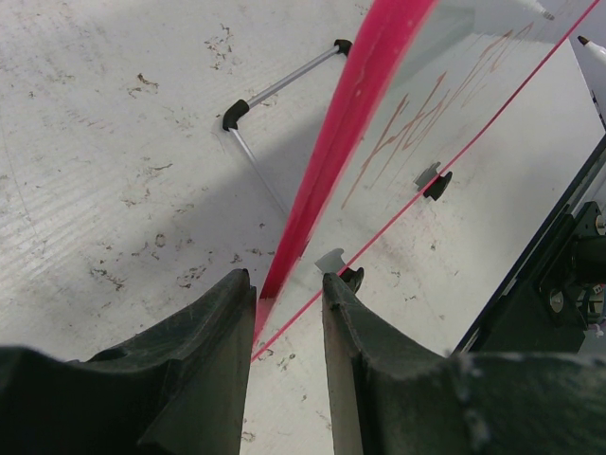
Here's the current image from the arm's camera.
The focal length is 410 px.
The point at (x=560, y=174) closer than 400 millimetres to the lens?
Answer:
No
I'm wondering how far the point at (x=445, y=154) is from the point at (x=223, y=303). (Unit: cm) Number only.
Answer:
37.8
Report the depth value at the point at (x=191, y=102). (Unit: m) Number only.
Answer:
0.293
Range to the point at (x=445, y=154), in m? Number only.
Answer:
0.430
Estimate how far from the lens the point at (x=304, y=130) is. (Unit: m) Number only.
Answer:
0.341
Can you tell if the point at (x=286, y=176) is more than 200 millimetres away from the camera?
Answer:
Yes
